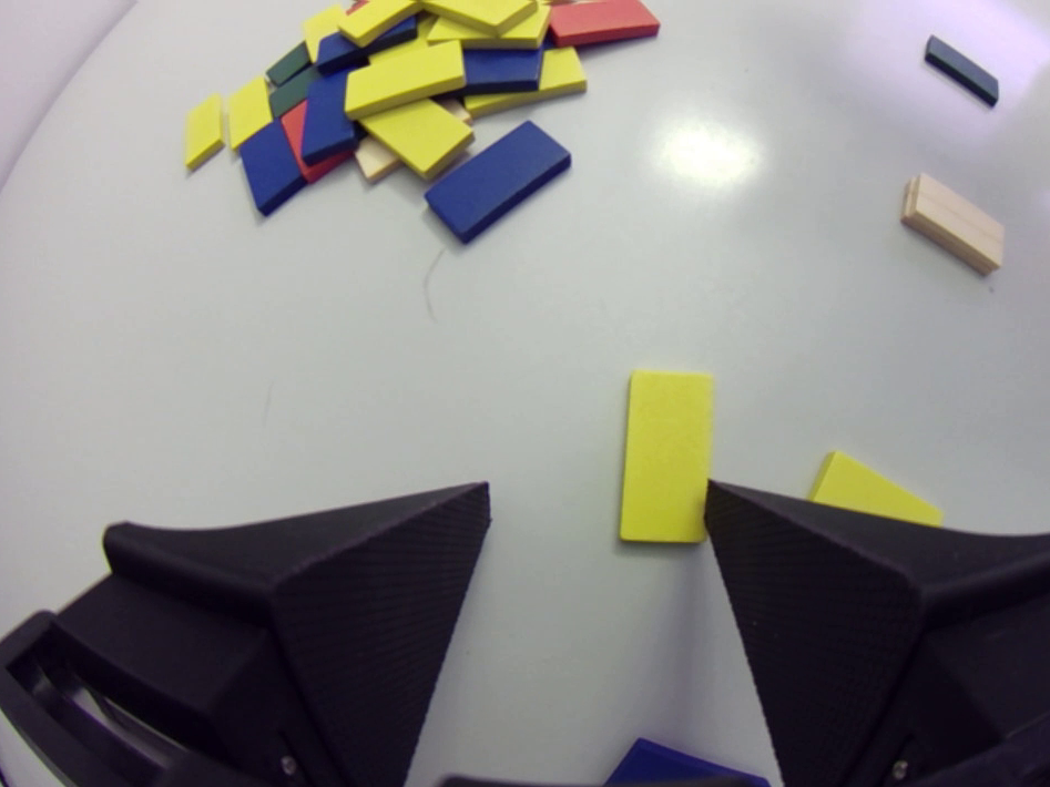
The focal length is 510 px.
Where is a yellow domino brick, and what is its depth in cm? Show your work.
Location: (672, 397)
Edge pixels: (662, 541), (674, 372)
Apparent size = sqrt((674 - 662)^2 + (541 - 372)^2) = 169 px
Real size ≈ 4.2 cm
Distance = focal length * real size / apparent size = 510 * 4.2 / 169 = 12.7 cm
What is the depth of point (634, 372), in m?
0.13
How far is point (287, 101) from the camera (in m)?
0.16
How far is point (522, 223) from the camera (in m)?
0.14
